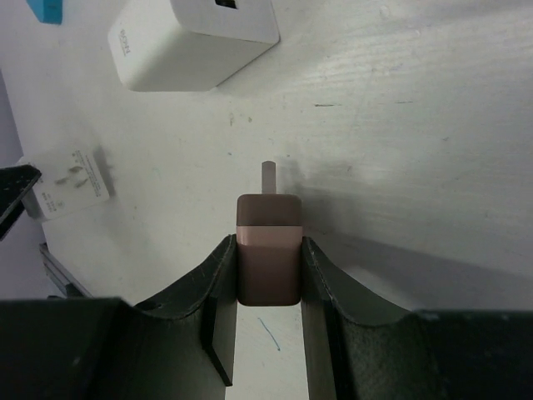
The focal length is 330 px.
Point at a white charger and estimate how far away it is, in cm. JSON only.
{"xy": [171, 45], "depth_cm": 12.3}
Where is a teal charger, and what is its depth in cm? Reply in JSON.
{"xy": [54, 16], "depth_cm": 32.0}
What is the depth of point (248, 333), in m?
0.23
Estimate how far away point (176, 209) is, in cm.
25.4
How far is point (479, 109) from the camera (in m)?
0.10
